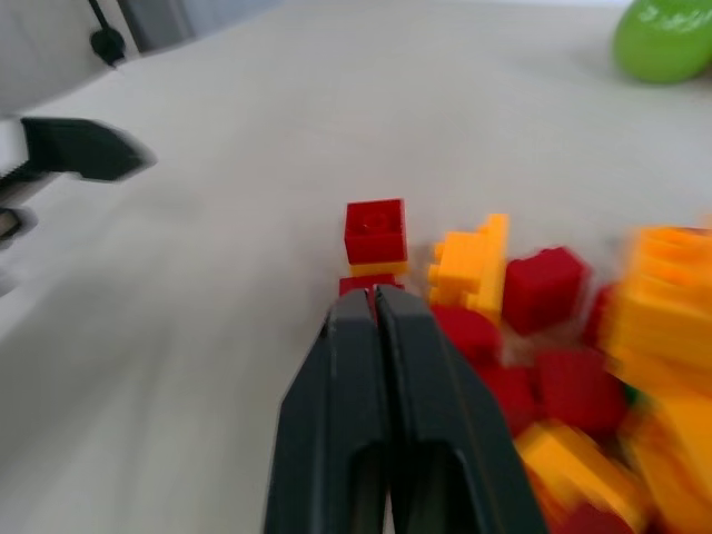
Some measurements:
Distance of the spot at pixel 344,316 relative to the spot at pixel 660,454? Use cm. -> 10.8 centimeters
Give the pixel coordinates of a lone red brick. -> 375,234
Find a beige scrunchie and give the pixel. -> No beige scrunchie in view, so I can't say.
